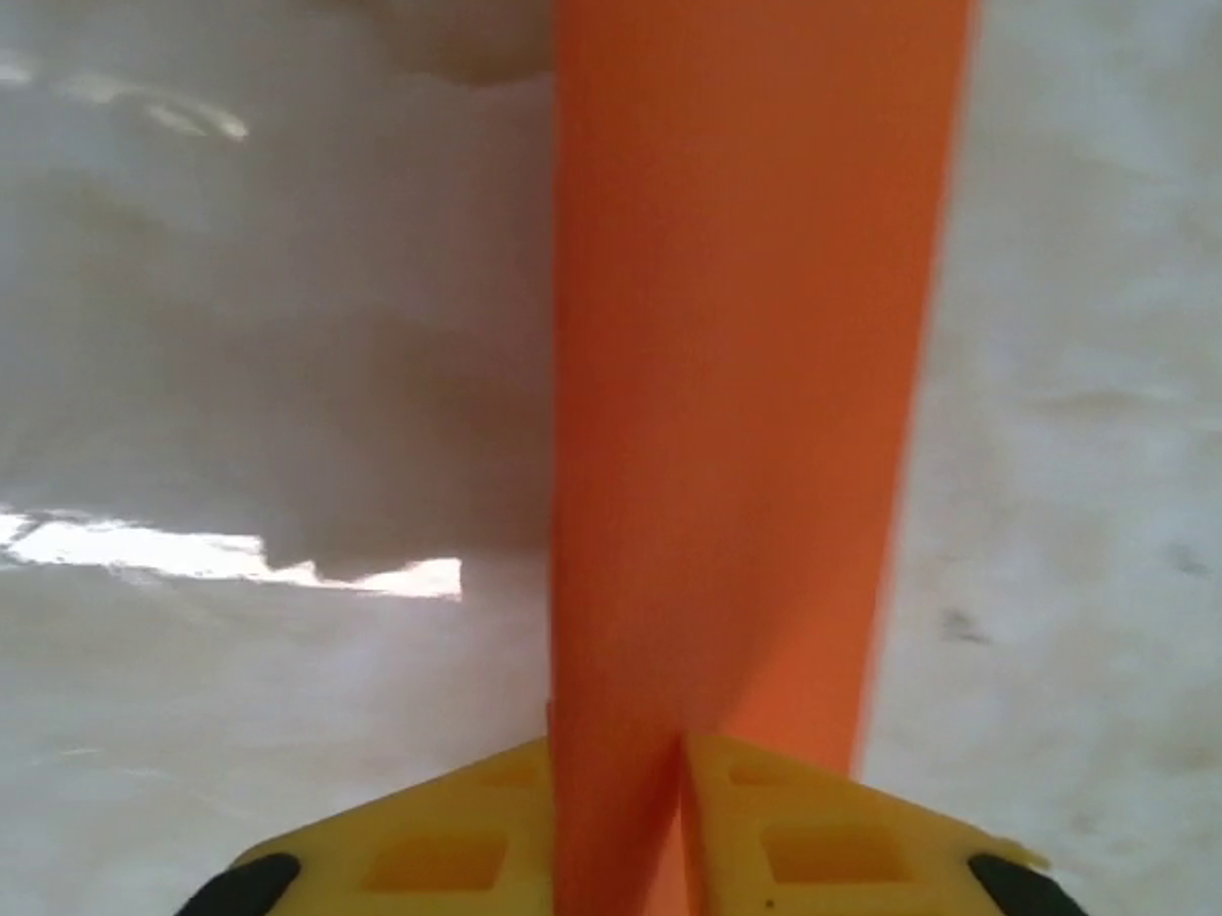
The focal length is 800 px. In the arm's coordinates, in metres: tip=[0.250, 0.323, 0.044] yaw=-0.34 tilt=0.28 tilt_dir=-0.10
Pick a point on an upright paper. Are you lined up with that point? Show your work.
Upright paper: pixel (754, 379)
Spot straight below the gripper: (638, 769)
Offset right in the image: about 0.022 m
Offset up in the image: about 0.039 m
Image right, in the arm's axes = (cos(yaw), sin(yaw)) = (cos(-0.34), sin(-0.34)) = (0.943, -0.333)
Image up, in the arm's axes = (-sin(yaw), cos(yaw)) = (0.333, 0.943)
Move = offset right * image right + offset up * image up = 0.022 * (0.943, -0.333) + 0.039 * (0.333, 0.943) = (0.034, 0.029) m
Target = tip + move = (0.250, 0.323) + (0.034, 0.029) = (0.284, 0.352) m
Distance to move = sqrt(0.034^2 + 0.029^2) = 0.045 m
Lined up (within 0.02 m)? 0.045 >= 0.02, so no
